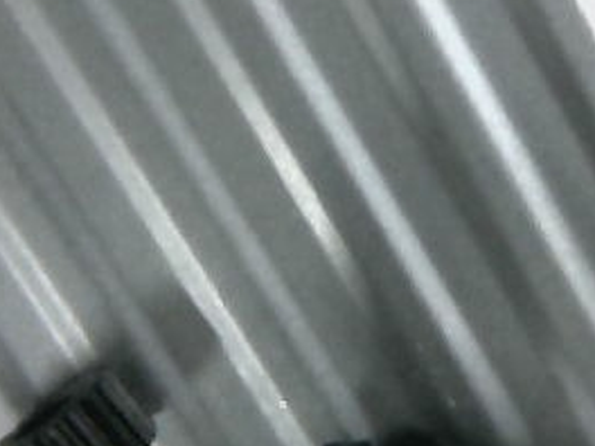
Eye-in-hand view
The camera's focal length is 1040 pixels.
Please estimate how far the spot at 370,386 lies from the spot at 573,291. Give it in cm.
3.3

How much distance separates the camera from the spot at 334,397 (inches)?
6.2

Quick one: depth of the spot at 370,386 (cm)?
15.7

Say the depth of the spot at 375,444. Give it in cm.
16.0

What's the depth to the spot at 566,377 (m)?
0.155

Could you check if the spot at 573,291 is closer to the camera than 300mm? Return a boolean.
True

